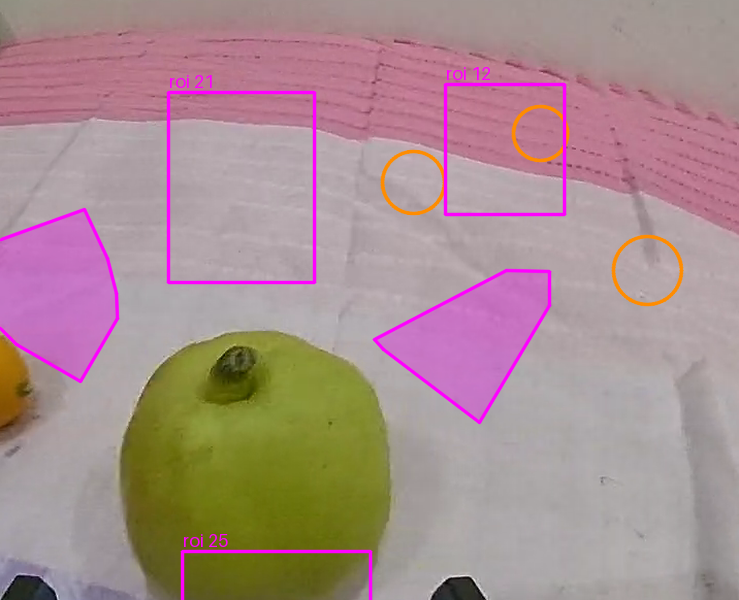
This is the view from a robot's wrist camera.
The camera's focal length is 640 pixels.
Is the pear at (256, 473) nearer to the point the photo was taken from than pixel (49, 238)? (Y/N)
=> Y.
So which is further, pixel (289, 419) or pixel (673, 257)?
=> pixel (673, 257)
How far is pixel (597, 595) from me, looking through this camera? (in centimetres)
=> 15.7
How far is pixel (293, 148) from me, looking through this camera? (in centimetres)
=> 30.3
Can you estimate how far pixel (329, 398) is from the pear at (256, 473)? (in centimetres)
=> 2.2
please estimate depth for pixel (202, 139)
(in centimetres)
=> 30.6
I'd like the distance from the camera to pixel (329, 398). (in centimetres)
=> 12.6
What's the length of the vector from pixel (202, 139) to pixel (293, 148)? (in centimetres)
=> 4.7
